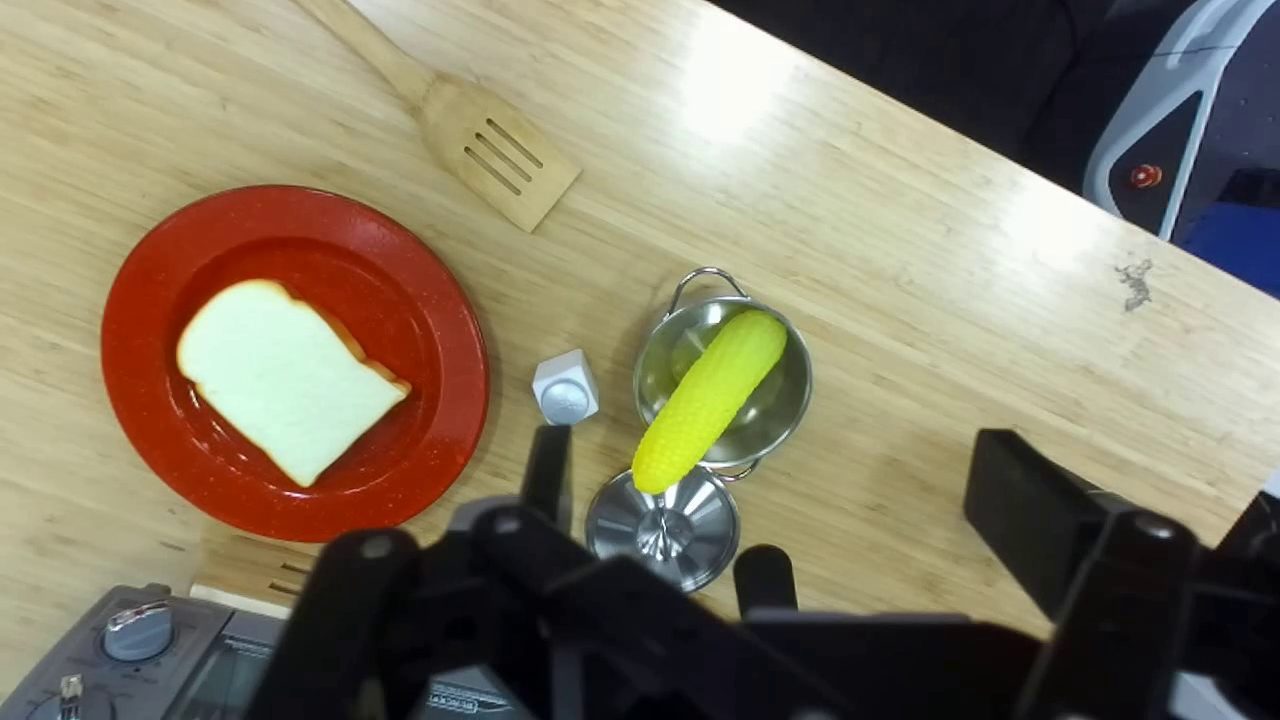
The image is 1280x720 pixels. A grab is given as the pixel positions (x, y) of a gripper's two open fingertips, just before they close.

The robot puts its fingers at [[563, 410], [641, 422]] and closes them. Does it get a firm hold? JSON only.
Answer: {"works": false, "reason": "slips"}

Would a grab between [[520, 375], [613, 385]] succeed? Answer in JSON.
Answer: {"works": true}

